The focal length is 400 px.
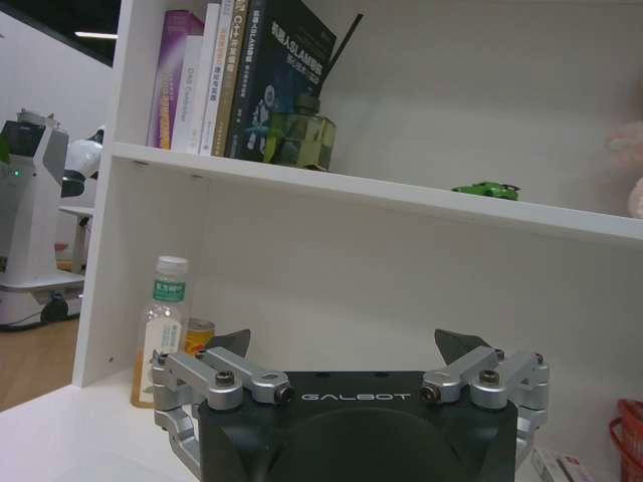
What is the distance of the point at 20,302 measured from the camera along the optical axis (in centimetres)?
236.5

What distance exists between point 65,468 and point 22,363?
7.026ft

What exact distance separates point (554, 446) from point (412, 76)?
61.5cm

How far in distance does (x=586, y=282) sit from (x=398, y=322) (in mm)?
284

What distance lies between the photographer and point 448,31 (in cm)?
62.1

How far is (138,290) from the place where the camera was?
617 millimetres

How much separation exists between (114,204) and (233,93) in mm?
223

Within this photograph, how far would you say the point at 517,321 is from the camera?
1.987 feet

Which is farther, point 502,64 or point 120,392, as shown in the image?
point 502,64

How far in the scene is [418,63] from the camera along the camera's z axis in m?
0.636

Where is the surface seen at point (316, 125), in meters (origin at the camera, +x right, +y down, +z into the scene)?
(-0.008, -0.169, 0.551)

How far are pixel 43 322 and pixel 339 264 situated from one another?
2.636m

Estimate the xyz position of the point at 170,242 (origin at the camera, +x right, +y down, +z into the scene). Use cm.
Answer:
(-25.8, -0.6, 66.9)

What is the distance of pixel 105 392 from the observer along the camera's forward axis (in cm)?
54.6

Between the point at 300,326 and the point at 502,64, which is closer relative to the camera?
the point at 502,64

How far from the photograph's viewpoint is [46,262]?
253.7 centimetres

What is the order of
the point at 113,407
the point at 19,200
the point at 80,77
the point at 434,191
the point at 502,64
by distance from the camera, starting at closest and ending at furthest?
the point at 434,191 → the point at 113,407 → the point at 502,64 → the point at 19,200 → the point at 80,77

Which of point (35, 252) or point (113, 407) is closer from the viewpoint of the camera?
point (113, 407)

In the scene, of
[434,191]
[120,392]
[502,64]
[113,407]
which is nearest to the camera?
[434,191]

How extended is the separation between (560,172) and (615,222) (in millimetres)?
247

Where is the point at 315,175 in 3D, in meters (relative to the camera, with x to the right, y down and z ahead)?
(-0.007, -0.080, 0.443)

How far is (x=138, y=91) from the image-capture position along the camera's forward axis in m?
0.543

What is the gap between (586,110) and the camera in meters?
0.569
